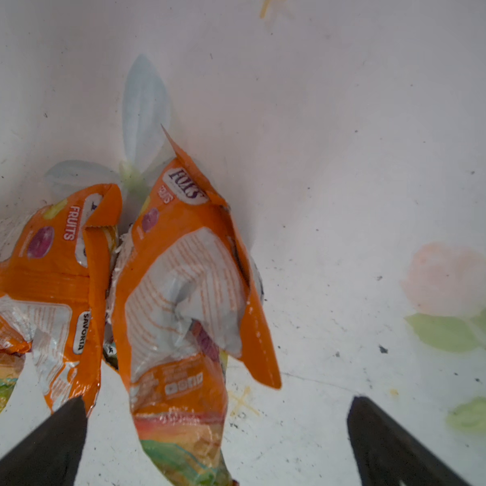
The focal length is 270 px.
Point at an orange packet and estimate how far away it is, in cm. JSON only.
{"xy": [24, 270], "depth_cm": 13.4}
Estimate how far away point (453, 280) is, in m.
0.15
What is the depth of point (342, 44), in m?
0.14
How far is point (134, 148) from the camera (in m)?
0.17
